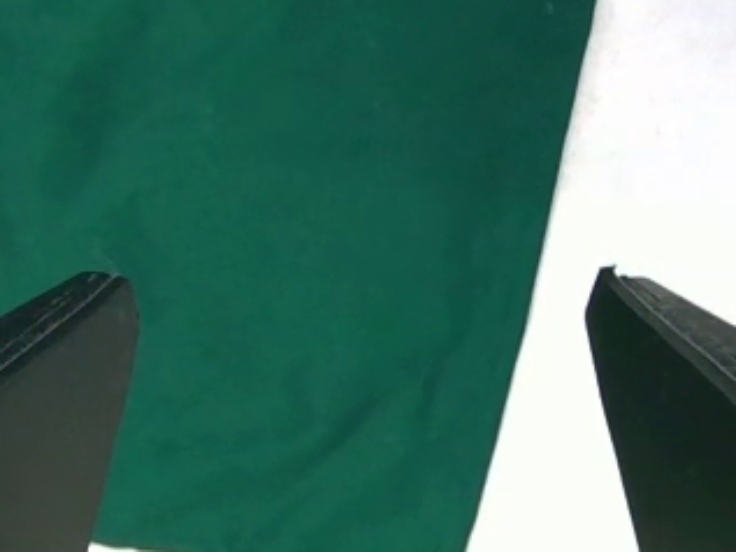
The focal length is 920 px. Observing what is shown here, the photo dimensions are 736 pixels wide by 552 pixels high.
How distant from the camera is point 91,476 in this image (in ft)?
0.481

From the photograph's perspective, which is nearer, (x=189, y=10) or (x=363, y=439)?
(x=189, y=10)

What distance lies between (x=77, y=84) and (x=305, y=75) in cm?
7.1

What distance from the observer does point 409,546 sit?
0.385 metres

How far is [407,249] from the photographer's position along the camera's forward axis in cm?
29.6

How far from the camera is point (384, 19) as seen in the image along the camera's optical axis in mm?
248

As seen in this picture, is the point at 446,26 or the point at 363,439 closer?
the point at 446,26

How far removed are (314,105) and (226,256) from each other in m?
0.066

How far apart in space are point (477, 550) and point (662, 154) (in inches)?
7.71

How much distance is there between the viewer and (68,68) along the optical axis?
0.269m

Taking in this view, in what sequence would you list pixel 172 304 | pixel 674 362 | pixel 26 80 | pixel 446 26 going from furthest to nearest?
pixel 172 304, pixel 26 80, pixel 446 26, pixel 674 362

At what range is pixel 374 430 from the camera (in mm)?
347

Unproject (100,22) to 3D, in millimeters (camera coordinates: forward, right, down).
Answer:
(258, -78, -74)

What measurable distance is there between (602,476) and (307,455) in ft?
0.364

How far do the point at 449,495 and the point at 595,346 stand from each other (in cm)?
22.7

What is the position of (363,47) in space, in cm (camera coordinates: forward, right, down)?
(25.4, -0.1, -6.5)

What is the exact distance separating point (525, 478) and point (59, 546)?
254 millimetres

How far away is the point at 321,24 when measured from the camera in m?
0.251

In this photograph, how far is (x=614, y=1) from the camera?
239mm

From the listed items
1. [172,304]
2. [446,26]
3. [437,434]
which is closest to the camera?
[446,26]

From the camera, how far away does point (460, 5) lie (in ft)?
0.797

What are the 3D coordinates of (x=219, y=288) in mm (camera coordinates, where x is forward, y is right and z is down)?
(316, -51, 4)

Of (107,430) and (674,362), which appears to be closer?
(674,362)
